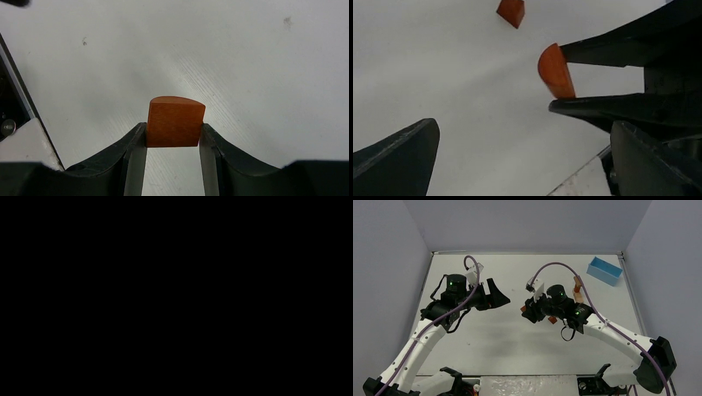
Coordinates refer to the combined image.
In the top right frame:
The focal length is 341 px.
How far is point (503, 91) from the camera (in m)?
0.45
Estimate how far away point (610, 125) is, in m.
0.25
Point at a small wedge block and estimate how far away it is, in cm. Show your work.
Pixel: (511, 10)
Edges: (499, 5), (523, 16)
Span in pixels = sqrt((523 - 499)^2 + (16 - 5)^2) = 26 px
True span: about 3.4 cm
Distance from the camera = focal length * true span / span in pixels = 341 * 3.4 / 26 = 44.6 cm
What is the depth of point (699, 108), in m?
0.18
